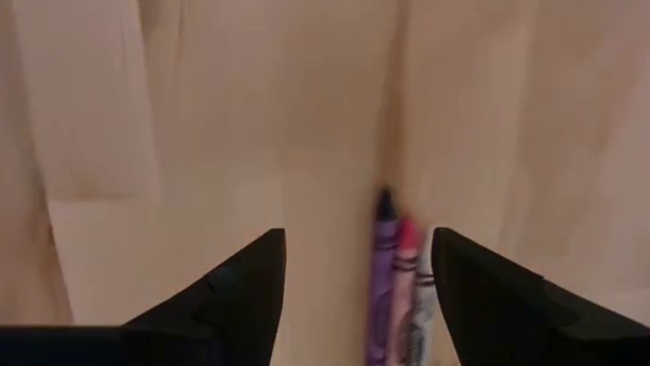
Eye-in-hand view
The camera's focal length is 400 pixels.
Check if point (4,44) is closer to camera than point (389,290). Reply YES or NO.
YES.

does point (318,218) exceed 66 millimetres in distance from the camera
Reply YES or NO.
YES.

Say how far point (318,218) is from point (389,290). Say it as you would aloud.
Forty-five millimetres.

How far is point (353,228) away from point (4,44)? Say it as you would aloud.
One hundred thirty-seven millimetres.

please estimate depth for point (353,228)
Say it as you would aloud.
One hundred sixty millimetres.

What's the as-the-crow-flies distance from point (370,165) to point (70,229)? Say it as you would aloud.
One hundred eighteen millimetres.

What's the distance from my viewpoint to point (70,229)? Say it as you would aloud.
One hundred fifty-three millimetres.

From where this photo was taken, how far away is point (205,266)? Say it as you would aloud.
One hundred sixty-one millimetres.

